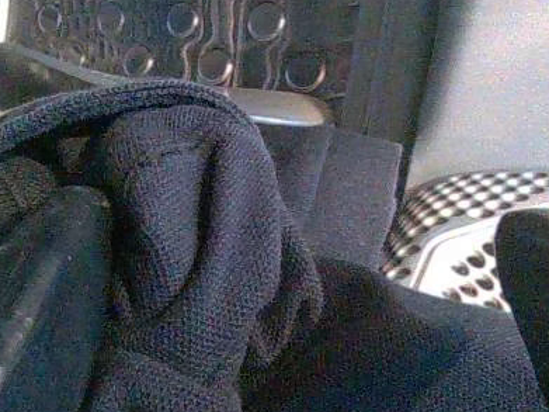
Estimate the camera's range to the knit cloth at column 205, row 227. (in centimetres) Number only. 9.2
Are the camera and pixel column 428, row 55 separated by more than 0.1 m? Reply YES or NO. YES
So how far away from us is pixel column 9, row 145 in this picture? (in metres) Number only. 0.097
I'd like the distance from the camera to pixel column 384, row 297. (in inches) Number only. 3.9
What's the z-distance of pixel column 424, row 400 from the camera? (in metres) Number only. 0.091
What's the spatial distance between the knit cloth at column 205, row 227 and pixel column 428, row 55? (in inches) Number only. 5.4
